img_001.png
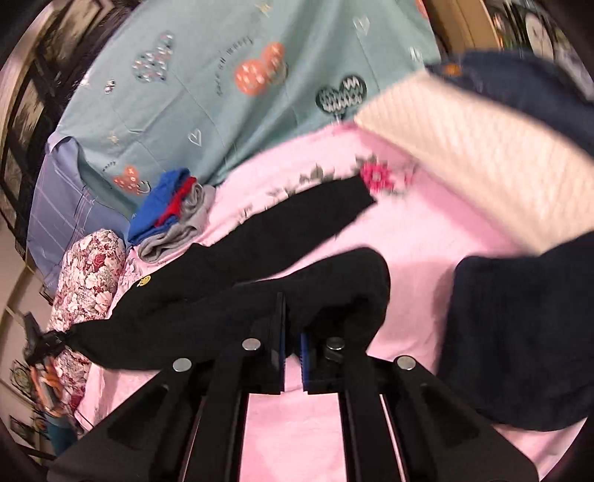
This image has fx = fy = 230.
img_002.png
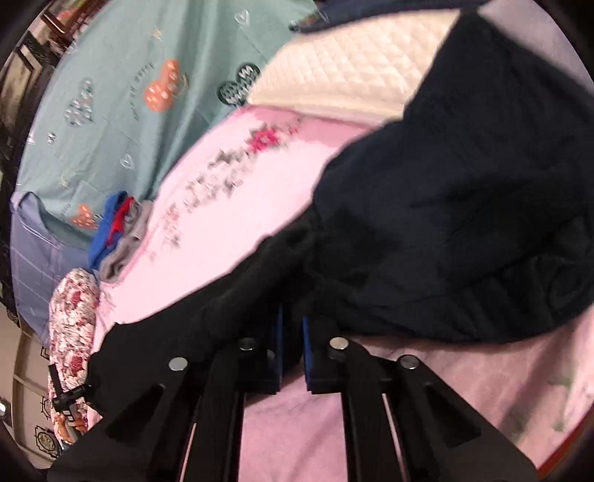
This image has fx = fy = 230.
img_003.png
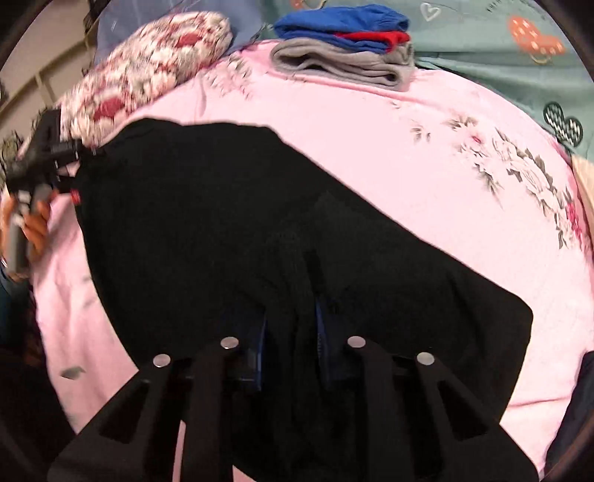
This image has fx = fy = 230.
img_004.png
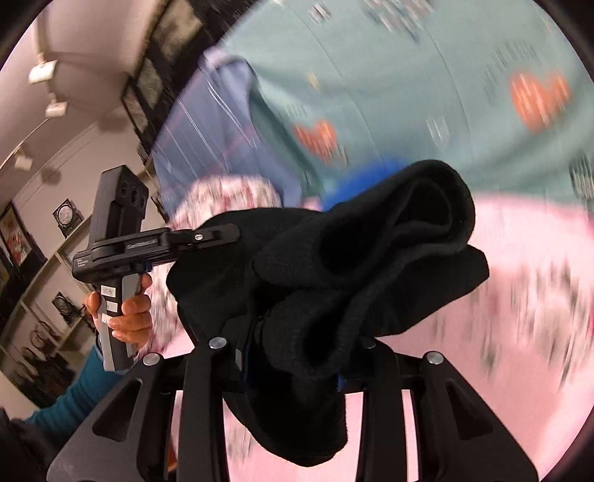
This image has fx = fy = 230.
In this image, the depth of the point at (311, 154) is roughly 67.7cm.
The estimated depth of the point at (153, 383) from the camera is 5.2cm.
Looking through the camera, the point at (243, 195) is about 74.3cm away.
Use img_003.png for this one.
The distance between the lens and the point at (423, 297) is 13.3cm.
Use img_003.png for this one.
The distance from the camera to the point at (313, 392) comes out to 10.8cm.
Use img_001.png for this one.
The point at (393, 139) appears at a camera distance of 35.6cm.
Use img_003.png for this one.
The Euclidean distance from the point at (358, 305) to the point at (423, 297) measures 4.7cm.
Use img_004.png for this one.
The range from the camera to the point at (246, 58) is 51.4cm.
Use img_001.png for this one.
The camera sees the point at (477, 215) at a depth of 24.5cm.
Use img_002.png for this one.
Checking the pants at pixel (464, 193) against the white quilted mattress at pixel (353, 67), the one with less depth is the pants.
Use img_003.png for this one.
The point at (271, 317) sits 13.4cm from the camera.
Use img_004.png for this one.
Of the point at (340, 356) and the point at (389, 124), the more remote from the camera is the point at (389, 124).
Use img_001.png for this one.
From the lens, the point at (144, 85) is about 43.1cm away.
